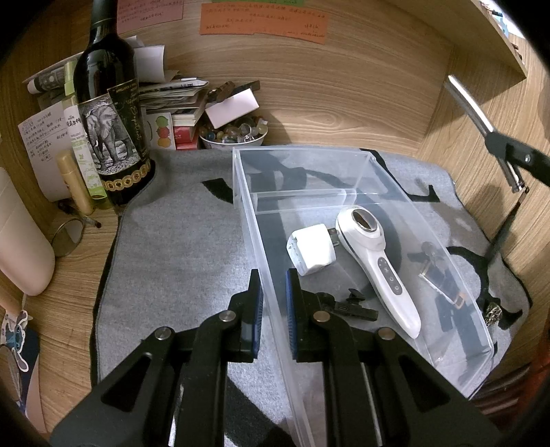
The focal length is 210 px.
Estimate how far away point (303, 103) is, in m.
0.340
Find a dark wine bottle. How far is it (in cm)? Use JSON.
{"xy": [113, 113], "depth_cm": 13.1}
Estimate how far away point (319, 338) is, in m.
0.070
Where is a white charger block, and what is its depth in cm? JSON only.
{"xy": [310, 249], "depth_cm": 17.0}
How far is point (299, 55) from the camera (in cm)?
27.0
